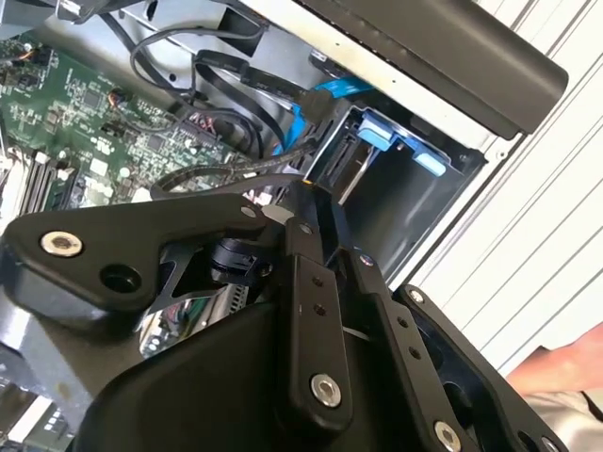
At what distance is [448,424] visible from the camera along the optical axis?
70 mm

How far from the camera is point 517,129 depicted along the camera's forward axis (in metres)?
0.164

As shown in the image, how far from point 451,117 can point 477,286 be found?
0.277 m

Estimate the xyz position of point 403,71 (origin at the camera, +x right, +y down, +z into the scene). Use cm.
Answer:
(4.4, -6.5, 15.7)

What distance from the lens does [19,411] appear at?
1.112 feet

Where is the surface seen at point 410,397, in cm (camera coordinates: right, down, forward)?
(2.1, 3.4, 7.2)

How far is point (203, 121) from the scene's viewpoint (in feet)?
1.025

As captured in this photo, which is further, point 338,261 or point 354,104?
point 354,104

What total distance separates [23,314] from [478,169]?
0.180m

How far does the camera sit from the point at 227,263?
0.108 meters

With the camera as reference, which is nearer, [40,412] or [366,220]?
[366,220]

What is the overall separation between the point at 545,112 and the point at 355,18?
0.092 metres

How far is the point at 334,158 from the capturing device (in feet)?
0.642

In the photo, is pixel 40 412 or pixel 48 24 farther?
pixel 40 412

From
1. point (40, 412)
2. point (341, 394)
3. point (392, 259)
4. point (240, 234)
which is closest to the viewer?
point (341, 394)

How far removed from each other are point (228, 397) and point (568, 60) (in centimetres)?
36.5

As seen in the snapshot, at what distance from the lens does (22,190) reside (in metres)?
0.336

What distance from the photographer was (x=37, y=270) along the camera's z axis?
62 mm

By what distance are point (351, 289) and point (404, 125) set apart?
0.102 m

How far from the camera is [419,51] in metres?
0.153

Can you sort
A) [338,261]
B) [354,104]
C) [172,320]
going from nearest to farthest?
1. [338,261]
2. [354,104]
3. [172,320]

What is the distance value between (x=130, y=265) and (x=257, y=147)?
10.48 inches

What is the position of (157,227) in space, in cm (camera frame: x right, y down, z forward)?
(-3.3, 0.1, 8.6)
